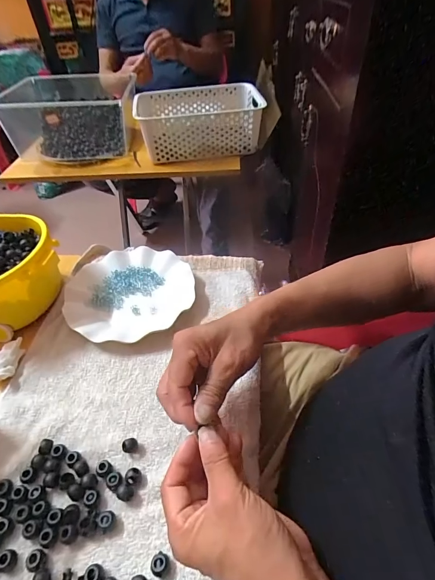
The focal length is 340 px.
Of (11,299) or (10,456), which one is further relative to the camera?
(11,299)

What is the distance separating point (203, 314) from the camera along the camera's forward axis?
464 mm

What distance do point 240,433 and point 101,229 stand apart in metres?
1.308

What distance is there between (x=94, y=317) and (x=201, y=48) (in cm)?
127.2

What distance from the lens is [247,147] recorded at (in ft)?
2.825

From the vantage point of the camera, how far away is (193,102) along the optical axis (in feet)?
3.105

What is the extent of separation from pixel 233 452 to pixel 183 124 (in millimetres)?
716

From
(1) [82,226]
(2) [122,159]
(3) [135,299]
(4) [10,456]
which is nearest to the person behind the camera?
(4) [10,456]

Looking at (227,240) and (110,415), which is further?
(227,240)

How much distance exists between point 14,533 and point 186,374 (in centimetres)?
21.1

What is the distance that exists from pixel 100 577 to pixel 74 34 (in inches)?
73.03

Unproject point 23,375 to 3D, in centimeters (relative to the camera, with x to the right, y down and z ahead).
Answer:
(-24.1, 10.5, 42.1)

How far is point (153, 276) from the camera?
53.1 cm

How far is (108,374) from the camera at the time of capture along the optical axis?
42.0 cm

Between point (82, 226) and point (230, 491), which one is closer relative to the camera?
point (230, 491)

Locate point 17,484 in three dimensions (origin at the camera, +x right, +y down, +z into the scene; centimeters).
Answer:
(-19.6, 19.0, 33.3)

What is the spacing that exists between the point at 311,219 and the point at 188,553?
51.03 inches

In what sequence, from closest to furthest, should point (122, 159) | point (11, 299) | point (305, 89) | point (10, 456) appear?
point (10, 456)
point (11, 299)
point (122, 159)
point (305, 89)

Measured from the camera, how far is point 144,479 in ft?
1.093

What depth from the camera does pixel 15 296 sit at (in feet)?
1.404

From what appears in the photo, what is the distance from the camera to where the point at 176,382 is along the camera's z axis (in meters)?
0.303

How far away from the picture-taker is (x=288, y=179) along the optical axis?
1.230 metres

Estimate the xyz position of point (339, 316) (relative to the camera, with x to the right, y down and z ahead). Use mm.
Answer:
(151, 33, 420)
